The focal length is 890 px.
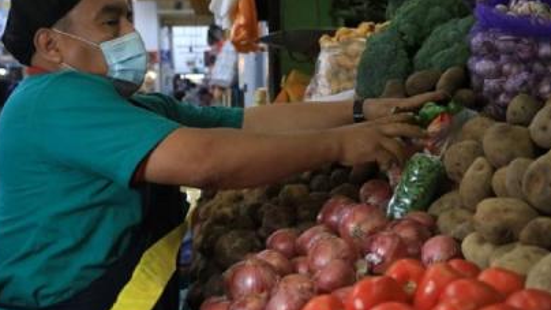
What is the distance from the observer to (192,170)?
267 centimetres

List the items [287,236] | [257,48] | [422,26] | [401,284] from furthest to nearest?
[257,48] > [422,26] > [287,236] > [401,284]

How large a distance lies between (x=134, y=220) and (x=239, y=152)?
458 mm

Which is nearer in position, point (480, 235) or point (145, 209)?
point (480, 235)

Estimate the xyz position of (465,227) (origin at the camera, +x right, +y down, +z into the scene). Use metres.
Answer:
(0.56, 0.21, 2.59)

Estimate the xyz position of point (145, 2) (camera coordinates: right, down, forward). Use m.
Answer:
(-4.48, -5.27, 31.49)

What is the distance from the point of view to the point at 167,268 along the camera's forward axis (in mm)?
3038

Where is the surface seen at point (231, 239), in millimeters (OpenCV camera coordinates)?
(-169, 324, 3418)

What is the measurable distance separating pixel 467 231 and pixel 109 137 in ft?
3.59

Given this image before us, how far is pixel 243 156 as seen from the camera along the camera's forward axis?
9.15 feet

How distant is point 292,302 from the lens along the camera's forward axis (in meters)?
2.43

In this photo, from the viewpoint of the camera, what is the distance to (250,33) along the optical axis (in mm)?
7479

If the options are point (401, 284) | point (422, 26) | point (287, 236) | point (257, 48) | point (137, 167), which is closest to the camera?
point (401, 284)

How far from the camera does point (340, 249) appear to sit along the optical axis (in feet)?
8.97

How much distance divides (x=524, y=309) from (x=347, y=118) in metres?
2.26

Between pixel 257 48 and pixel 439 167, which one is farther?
pixel 257 48

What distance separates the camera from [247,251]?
11.0 feet

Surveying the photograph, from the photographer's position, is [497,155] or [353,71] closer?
[497,155]

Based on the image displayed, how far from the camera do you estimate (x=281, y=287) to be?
253 centimetres

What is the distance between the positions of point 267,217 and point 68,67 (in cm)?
95

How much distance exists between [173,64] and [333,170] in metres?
33.9

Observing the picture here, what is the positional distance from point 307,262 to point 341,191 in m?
0.74

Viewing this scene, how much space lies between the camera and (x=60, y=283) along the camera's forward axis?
114 inches
